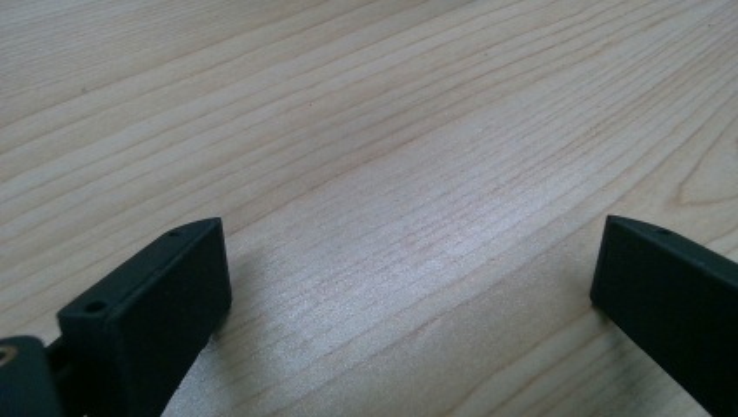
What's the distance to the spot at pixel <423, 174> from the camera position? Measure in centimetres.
13.4
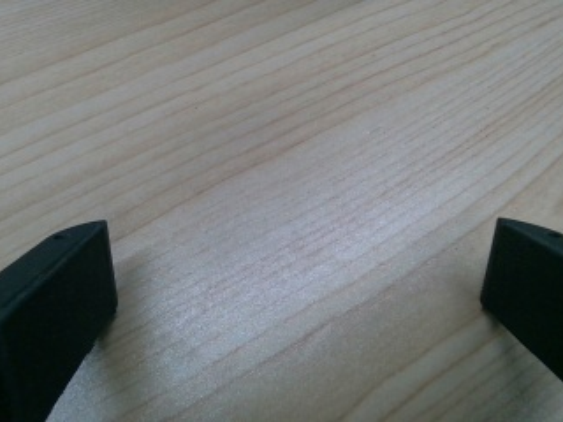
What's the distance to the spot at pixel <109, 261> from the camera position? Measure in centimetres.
8.6
